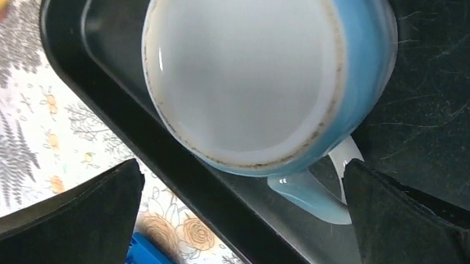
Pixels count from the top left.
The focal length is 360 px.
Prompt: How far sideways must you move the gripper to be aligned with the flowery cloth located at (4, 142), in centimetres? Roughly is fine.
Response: 23 centimeters to the left to line up with the flowery cloth.

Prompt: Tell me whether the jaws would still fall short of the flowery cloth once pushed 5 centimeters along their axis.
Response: yes

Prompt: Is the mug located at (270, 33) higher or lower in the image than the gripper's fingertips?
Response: The mug located at (270, 33) is higher in the image.

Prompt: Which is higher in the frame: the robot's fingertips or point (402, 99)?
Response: In the frame, point (402, 99) appears higher than the robot's fingertips.

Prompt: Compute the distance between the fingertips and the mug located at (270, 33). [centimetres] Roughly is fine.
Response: Looks like 7 centimeters.

